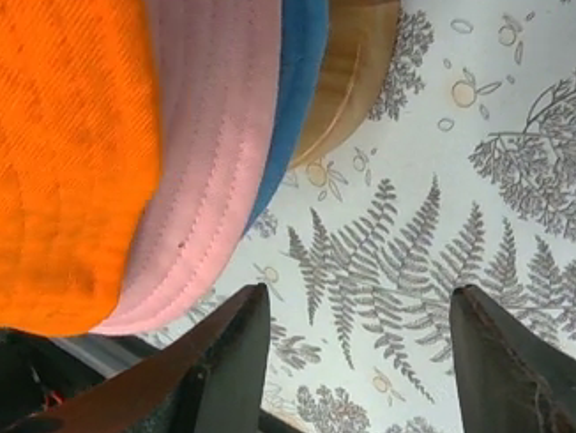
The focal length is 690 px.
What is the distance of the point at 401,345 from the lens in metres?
0.294

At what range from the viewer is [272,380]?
368 mm

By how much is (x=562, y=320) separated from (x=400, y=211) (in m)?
0.074

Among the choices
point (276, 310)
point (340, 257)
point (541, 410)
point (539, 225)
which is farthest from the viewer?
point (276, 310)

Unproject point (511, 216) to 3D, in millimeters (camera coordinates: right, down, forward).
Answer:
(78, 0, 235)

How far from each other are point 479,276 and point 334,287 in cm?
7.6

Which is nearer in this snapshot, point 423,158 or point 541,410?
point 541,410

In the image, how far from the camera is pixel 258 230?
333 mm

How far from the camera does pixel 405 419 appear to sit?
0.309 m

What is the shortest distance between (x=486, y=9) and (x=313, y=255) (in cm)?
13.8

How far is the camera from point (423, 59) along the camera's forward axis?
239 millimetres

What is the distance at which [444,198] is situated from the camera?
0.252 meters

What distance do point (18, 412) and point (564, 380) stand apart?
1.717 ft

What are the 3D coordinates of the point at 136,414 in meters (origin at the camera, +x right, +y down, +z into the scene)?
(-0.017, 0.023, 0.081)

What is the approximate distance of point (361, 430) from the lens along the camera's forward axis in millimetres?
332

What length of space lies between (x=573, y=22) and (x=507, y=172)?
0.055 meters

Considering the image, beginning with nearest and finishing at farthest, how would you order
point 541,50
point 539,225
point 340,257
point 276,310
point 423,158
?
1. point 541,50
2. point 539,225
3. point 423,158
4. point 340,257
5. point 276,310

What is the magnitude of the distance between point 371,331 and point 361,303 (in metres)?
0.014

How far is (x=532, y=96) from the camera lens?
0.214 meters

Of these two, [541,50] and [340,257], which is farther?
[340,257]

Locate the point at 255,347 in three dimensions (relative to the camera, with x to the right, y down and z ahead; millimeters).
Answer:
(-6, 25, 133)

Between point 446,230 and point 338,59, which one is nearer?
point 338,59

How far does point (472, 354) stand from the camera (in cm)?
12.0
